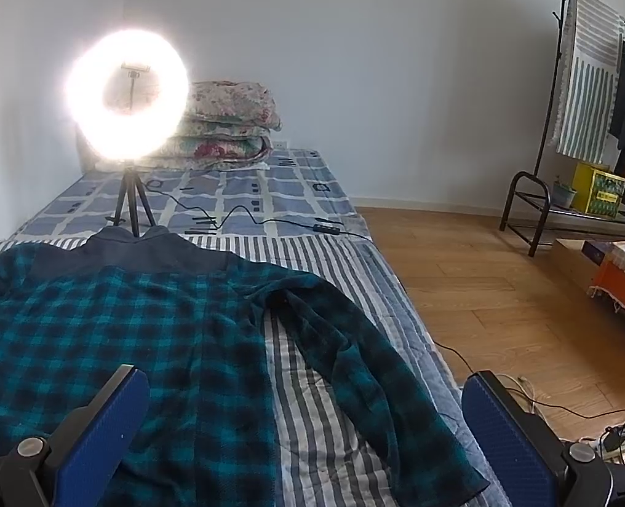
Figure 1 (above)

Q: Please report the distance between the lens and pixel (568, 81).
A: 1.54 m.
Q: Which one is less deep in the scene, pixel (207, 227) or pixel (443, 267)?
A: Pixel (207, 227).
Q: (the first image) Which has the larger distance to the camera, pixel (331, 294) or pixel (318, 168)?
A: Pixel (318, 168).
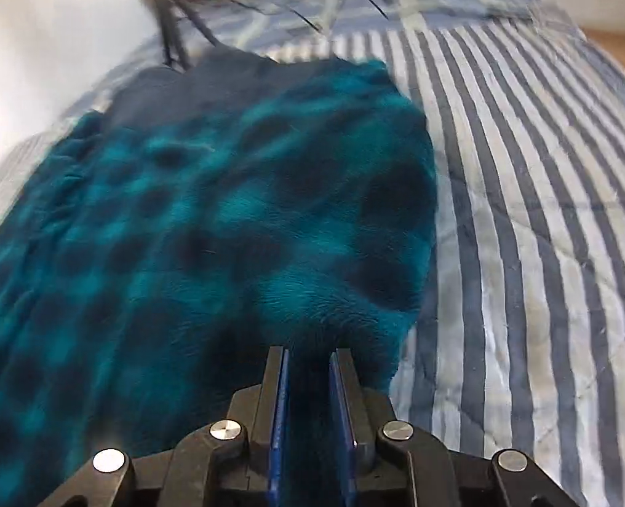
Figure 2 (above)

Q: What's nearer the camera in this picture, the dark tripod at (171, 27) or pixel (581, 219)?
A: Pixel (581, 219).
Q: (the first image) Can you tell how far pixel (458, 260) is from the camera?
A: 1.58 m.
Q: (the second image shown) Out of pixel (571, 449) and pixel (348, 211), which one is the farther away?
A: Pixel (348, 211).
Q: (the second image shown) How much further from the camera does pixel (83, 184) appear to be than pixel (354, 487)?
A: 0.25 m.
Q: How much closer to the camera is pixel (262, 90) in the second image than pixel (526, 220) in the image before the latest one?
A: 1.77 m.
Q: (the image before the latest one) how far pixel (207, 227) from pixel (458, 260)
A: 1.13 m.
